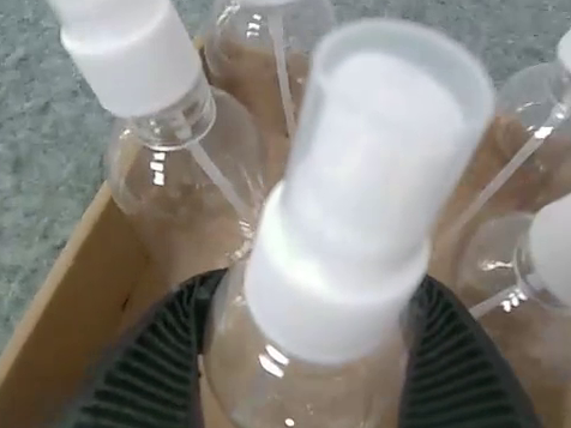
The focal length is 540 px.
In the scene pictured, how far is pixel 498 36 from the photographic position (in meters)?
0.29

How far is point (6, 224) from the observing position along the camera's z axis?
0.24 meters

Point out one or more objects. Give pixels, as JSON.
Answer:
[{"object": "held bottle", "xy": [336, 210]}]

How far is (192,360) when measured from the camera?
4.10 inches

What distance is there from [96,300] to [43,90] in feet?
0.43

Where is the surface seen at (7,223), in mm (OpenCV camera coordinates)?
(-118, 4, 245)

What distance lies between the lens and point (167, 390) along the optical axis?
9.6 centimetres

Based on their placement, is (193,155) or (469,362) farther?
(193,155)

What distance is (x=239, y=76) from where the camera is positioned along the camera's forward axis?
174mm

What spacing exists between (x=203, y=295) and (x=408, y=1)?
0.811 feet

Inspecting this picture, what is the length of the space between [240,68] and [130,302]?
111mm

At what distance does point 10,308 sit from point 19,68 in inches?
5.25

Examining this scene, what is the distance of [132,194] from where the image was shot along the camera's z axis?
150 millimetres

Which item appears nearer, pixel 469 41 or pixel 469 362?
pixel 469 362

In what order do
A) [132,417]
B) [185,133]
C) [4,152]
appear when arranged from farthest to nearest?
[4,152]
[185,133]
[132,417]

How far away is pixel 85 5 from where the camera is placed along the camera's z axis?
0.353 feet

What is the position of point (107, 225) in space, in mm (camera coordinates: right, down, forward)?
(-63, 4, 200)

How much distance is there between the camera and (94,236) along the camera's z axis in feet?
0.64
